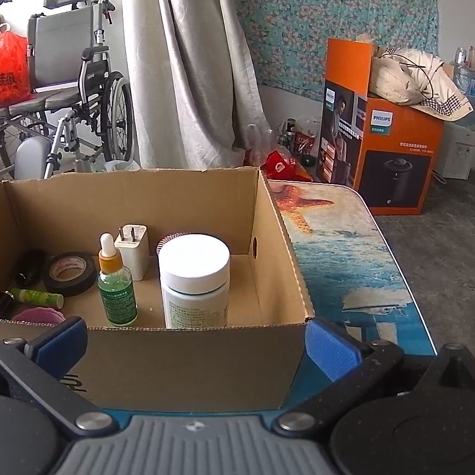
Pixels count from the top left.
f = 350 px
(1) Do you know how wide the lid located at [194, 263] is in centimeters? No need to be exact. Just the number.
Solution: 5
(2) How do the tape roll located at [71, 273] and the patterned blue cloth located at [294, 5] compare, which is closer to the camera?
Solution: tape roll
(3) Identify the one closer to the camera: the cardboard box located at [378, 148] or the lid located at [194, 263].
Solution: lid
